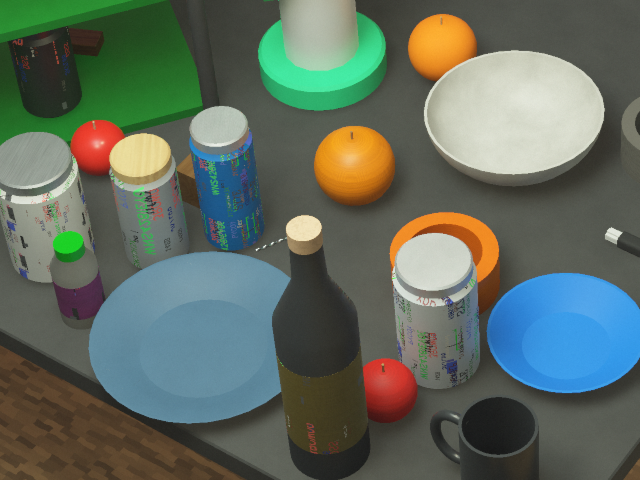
(1) Tell me the distance from the viewpoint to the block at pixel [86, 41]. [feet]
Solution: 8.1 feet
(2) Let me know the depth of the bottle at pixel [319, 363]. [feet]
Solution: 6.3 feet
(3) At what distance from the camera does the jar at pixel [148, 199] appear in feet?
Solution: 7.1 feet
(4) Between the spot at [358, 367] and the jar at pixel [148, 199], how far is it in feet?
Solution: 1.1 feet
(5) Estimate the camera's range to the spot at [561, 117]. [feet]
Solution: 7.7 feet
(6) Based on this photo, what's the distance between the block at pixel [86, 41] and the bottle at pixel [319, 363] in feet?
Solution: 2.2 feet
